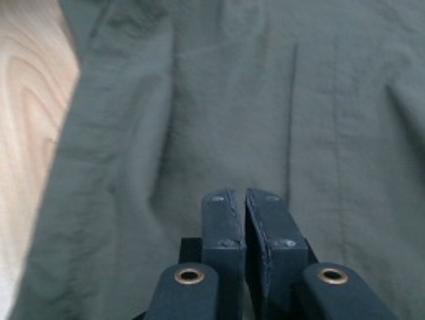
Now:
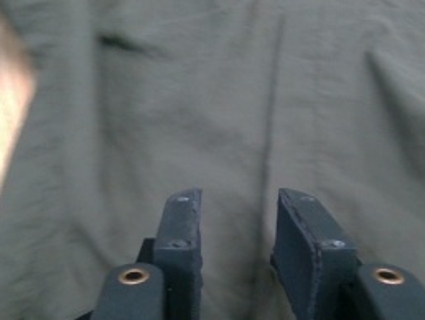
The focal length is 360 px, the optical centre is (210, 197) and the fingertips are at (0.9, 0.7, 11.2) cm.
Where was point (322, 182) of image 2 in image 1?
[347, 235]
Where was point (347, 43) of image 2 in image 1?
[366, 76]
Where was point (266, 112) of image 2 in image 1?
[284, 155]
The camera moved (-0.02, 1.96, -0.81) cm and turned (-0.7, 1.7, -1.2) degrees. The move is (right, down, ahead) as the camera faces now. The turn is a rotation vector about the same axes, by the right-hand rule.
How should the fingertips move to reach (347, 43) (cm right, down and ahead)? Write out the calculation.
In image 1: (366, 76)
Lens distortion: small
Without the rotation = (366, 76) rotated by (0.7, -1.7, 1.2) degrees = (357, 76)
Parallax in y = 76 - 43 = 33 px
Pixels from centre = 76 - 197 = -121 px
Depth = (focal length * move down - pixels from centre * move ahead) / parallax = (360 * 1.96 - (-121) * (-0.81)) / 33 = (705.6 - 98.01) / 33 = 607.59 / 33 = 18.4 cm
Right of the camera = (x - centre x) * depth / focal length = (347 - 210) * 18.4 / 360 = 7.0 cm
Down from the camera = (y - centre y) * depth / focal length = (43 - 197) * 18.4 / 360 = -7.9 cm
From the fingertips = (right, down, depth) - fingertips = (7.0, -7.9, 18.4) - (0.9, 0.7, 11.2) = (6.1, -8.6, 7.2) cm
Would the fingertips close on that exact spot? no
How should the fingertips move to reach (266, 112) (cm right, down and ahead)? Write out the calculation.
In image 1: (284, 155)
Lens distortion: small
Without the rotation = (284, 155) rotated by (0.7, -1.7, 1.2) degrees = (274, 152)
Parallax in y = 152 - 112 = 40 px
Pixels from centre = 152 - 197 = -45 px
Depth = (focal length * move down - pixels from centre * move ahead) / parallax = (360 * 1.96 - (-45) * (-0.81)) / 40 = (705.6 - 36.45) / 40 = 669.15 / 40 = 16.7 cm
Right of the camera = (x - centre x) * depth / focal length = (266 - 210) * 16.7 / 360 = 2.6 cm
Down from the camera = (y - centre y) * depth / focal length = (112 - 197) * 16.7 / 360 = -3.9 cm
From the fingertips = (right, down, depth) - fingertips = (2.6, -3.9, 16.7) - (0.9, 0.7, 11.2) = (1.7, -4.6, 5.5) cm
Would the fingertips close on that exact spot? no
